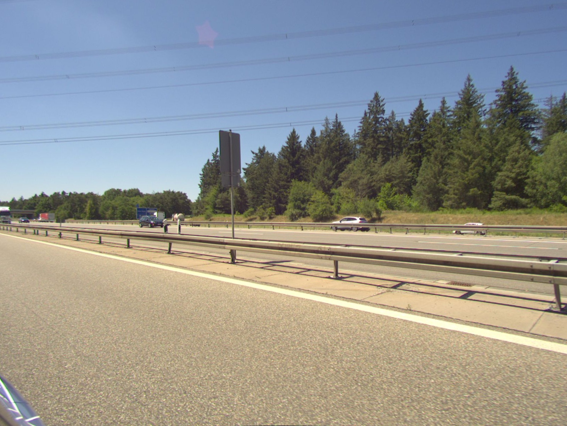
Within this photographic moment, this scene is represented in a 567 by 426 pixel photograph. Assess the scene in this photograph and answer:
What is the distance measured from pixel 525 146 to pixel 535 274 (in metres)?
71.6

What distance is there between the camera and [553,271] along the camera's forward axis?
5124 millimetres

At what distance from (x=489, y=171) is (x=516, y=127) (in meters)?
20.1

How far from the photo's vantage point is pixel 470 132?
71.5 m

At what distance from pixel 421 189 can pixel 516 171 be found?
18.8 meters

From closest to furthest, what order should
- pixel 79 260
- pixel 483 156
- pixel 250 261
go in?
1. pixel 250 261
2. pixel 79 260
3. pixel 483 156

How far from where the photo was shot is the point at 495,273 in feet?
18.3

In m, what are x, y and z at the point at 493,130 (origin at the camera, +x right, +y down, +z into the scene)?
(41.99, -16.03, 70.76)

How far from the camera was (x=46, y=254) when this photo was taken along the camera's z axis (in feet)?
48.1

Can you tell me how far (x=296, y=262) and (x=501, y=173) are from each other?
6776 centimetres

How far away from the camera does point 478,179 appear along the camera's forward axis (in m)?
67.5

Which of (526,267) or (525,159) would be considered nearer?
(526,267)

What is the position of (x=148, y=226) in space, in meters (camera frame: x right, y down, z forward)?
(-18.05, 1.73, 47.22)

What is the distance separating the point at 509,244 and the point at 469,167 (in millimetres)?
58851

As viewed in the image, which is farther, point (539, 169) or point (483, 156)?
point (483, 156)

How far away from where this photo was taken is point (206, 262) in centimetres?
1120

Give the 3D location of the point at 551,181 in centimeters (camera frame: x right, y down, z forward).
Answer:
(4338, -490, 5715)

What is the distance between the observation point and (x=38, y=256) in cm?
1387

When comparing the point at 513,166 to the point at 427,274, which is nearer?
the point at 427,274

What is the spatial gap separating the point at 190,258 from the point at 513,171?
68.1 metres

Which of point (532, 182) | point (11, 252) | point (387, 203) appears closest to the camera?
point (11, 252)

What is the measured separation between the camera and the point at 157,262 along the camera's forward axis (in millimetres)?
11282

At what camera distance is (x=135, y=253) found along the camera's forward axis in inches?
557
